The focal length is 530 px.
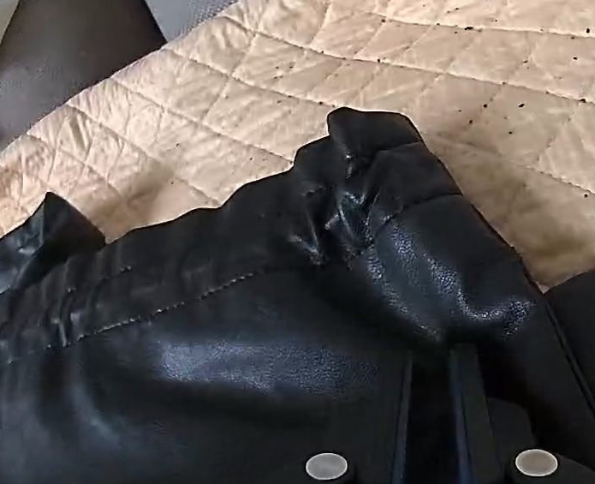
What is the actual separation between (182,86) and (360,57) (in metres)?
0.108

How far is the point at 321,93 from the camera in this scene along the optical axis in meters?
0.226

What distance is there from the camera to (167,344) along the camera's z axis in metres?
0.158

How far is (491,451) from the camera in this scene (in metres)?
0.074

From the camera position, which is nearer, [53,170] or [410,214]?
[410,214]

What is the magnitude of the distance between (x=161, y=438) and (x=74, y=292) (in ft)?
0.288

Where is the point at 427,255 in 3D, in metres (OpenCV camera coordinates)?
(0.028, 0.003, 0.113)

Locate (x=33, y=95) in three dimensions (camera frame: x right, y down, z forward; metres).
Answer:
(-0.197, -0.100, 0.339)

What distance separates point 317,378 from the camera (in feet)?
0.390

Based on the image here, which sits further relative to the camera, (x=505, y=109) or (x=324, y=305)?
(x=505, y=109)

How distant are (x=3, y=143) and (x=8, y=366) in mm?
218

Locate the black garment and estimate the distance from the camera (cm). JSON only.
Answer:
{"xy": [109, 391], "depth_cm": 16.5}

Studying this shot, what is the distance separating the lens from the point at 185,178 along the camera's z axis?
0.850ft

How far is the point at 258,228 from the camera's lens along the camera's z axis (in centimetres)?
15.5

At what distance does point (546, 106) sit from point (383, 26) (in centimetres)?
10.7

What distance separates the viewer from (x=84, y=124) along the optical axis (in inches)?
12.79

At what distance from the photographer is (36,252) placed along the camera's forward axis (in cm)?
25.8

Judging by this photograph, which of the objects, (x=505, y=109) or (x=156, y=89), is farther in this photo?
(x=156, y=89)
